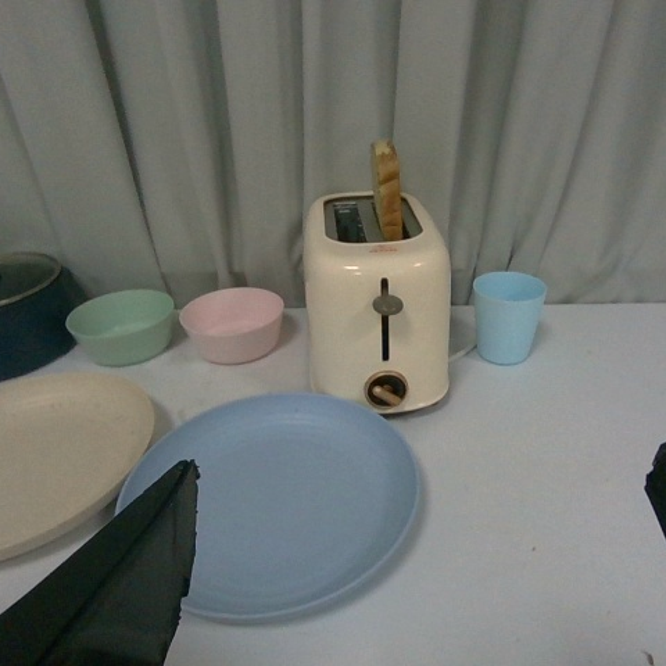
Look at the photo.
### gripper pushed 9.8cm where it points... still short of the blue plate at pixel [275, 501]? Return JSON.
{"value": true}

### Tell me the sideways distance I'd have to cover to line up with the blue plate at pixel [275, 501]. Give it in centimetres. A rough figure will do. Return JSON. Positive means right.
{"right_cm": -7}

